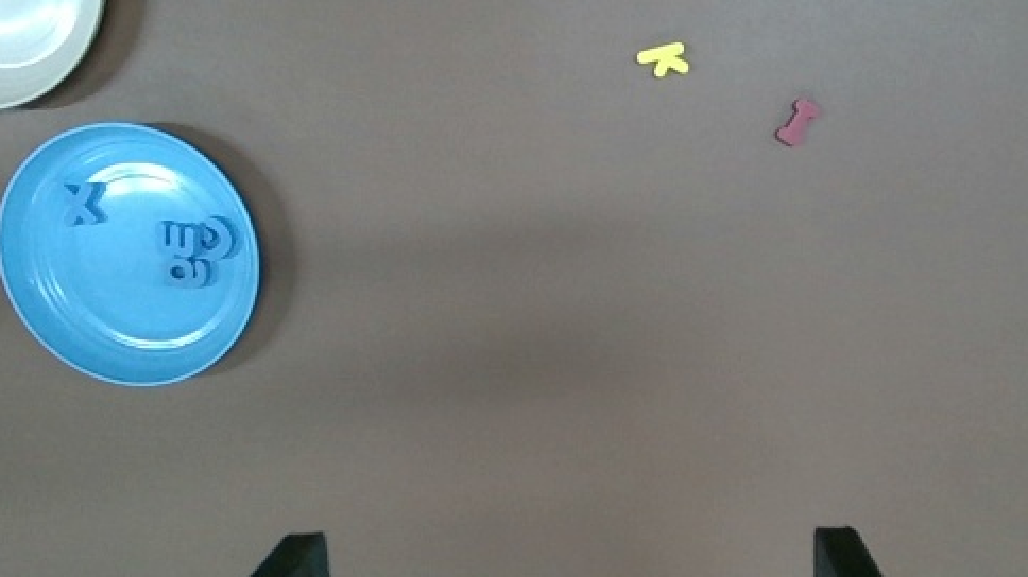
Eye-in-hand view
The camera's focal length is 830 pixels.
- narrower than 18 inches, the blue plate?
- Yes.
